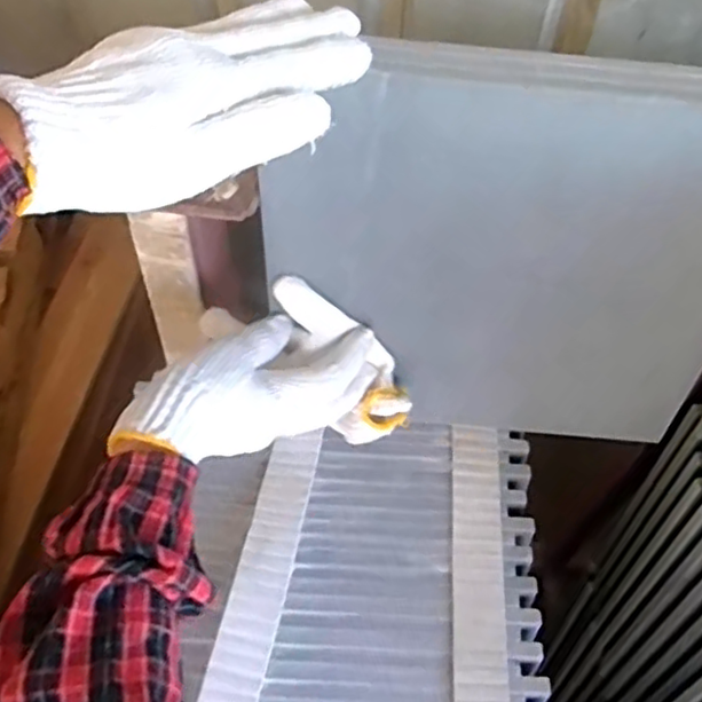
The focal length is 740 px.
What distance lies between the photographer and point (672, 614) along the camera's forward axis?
61.9cm

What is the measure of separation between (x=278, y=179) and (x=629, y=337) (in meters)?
0.254

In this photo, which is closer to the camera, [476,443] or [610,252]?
[610,252]

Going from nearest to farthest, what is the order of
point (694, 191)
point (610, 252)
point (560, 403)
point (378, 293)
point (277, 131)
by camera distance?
point (277, 131), point (694, 191), point (610, 252), point (378, 293), point (560, 403)

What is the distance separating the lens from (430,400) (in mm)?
561

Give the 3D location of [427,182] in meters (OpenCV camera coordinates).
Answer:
(0.043, -0.095, 0.404)

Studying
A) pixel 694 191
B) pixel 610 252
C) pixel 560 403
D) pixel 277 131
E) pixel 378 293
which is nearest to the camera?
pixel 277 131

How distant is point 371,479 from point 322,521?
4.9cm

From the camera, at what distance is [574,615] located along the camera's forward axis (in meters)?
0.885

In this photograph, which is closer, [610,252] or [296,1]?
[296,1]

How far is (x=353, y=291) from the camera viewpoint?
475 millimetres

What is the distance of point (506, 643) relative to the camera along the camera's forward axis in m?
0.511

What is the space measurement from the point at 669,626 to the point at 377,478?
285mm

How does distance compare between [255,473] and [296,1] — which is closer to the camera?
[296,1]

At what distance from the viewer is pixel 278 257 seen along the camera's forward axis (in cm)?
45.8

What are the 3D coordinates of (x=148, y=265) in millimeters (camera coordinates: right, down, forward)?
(-141, -61, 519)

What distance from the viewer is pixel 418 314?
49.0 centimetres

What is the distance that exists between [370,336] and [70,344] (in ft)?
1.866

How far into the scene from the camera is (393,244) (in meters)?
0.442

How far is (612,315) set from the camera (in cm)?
46.8

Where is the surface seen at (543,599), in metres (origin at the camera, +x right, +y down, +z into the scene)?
(0.275, 0.351, 1.067)

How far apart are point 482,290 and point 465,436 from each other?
0.520ft

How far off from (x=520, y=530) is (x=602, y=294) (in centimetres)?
19.5
